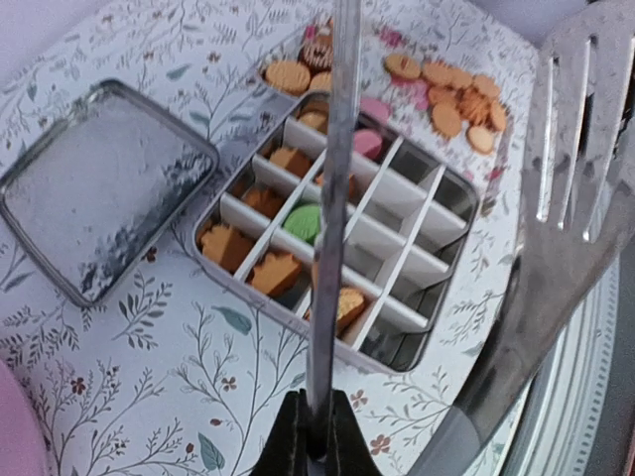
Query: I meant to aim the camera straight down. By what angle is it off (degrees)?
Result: 23
